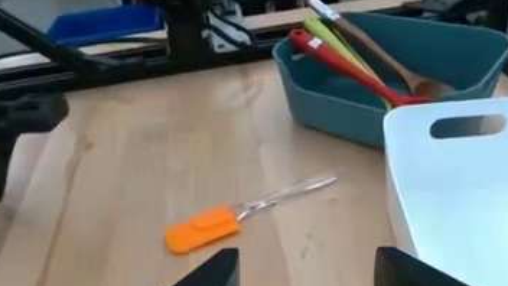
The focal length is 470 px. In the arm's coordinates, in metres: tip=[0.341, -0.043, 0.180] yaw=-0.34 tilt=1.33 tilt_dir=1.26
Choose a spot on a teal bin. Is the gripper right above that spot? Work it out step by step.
Teal bin: pixel (452, 52)
Spot straight below the gripper: below the image
Offset right in the image ≈ 0.173 m
Offset up in the image ≈ 0.387 m
Image right, in the arm's axes = (cos(yaw), sin(yaw)) = (cos(-0.34), sin(-0.34)) = (0.943, -0.333)
Image up, in the arm's axes = (-sin(yaw), cos(yaw)) = (0.333, 0.943)
Move = offset right × image right + offset up × image up = 0.173 × (0.943, -0.333) + 0.387 × (0.333, 0.943) = (0.292, 0.307) m
Target = tip + move = (0.341, -0.043) + (0.292, 0.307) = (0.633, 0.264) m
Length of the move = √(0.292² + 0.307²) = 0.424 m
Lined up (within 0.02 m)? 0.424 ≥ 0.02, so no
